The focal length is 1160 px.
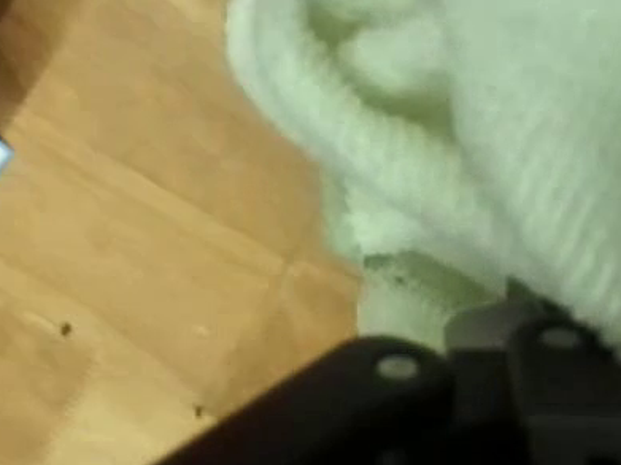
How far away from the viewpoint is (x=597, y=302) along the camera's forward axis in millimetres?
131

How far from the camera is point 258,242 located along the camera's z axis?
0.48m

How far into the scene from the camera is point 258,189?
47.2 centimetres

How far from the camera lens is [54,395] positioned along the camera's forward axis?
514 millimetres

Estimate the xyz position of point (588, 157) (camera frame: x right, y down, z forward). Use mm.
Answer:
(32, -9, 132)

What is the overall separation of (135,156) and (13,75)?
0.06m

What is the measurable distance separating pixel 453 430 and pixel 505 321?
0.03 m

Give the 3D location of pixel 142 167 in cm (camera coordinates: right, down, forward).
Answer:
(-6.8, -2.7, 47.5)

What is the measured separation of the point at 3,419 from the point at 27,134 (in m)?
0.13

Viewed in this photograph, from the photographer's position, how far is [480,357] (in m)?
0.13

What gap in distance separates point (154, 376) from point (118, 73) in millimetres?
131

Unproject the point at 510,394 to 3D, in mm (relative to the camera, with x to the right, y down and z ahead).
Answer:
(21, 17, 121)

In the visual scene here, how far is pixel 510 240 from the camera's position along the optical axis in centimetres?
14.0

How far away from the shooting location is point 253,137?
1.528 ft

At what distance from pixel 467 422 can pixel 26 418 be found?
0.42 metres

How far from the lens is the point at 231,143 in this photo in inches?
18.41

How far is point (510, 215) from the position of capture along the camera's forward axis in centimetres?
13.6
